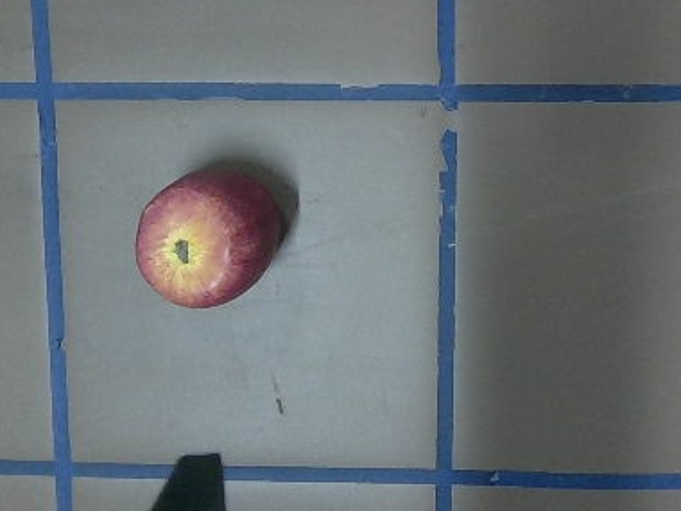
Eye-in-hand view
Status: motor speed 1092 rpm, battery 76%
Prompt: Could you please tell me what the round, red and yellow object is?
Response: It's an apple.

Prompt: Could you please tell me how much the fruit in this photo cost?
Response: I'm sorry, but I can't tell its price from a photo.

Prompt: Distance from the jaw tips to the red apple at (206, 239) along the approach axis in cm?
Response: 27.4 cm.

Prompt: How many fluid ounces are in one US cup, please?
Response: 8 US fluid ounces.

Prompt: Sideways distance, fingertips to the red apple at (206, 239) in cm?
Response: Left by 12.0 cm.

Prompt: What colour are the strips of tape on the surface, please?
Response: They are blue.

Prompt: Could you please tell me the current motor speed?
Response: It's 1092 rpm.

